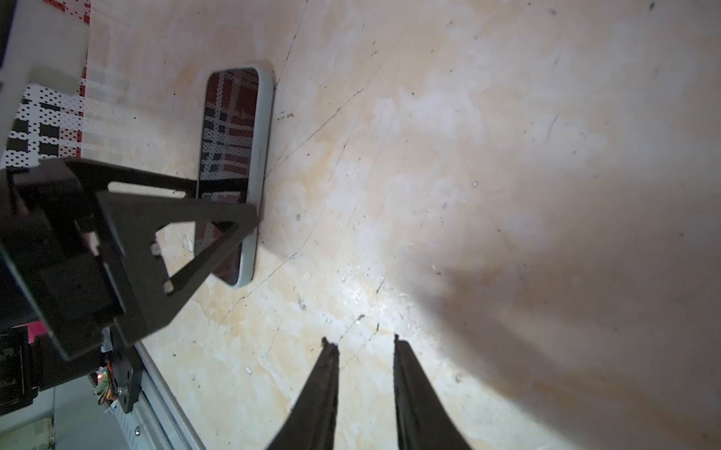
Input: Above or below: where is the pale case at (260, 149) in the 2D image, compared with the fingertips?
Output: above
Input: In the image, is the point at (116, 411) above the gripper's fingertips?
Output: no
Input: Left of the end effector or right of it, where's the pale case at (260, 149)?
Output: left
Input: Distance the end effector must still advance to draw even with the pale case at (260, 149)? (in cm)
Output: 11.7
